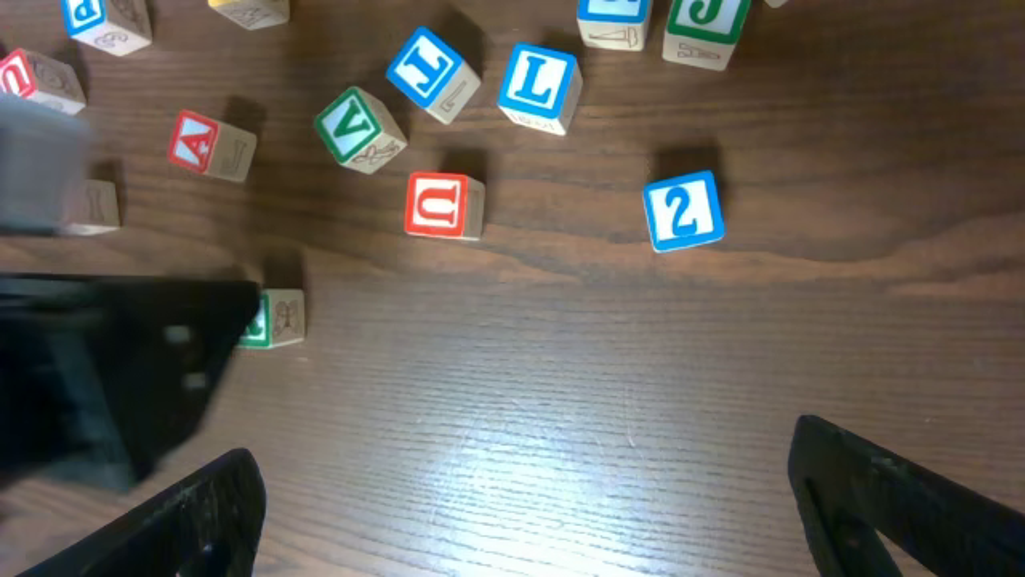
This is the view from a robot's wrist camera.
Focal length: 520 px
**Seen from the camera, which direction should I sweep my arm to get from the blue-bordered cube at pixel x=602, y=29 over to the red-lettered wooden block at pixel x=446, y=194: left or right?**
Left

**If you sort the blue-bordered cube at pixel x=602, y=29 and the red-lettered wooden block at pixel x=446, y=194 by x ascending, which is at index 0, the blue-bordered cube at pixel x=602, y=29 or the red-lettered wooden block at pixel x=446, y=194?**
The red-lettered wooden block

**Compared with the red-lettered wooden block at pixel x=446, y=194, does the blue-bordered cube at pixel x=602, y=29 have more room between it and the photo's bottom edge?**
Yes

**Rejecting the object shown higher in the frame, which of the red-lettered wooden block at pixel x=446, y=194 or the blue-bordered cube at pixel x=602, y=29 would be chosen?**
The red-lettered wooden block

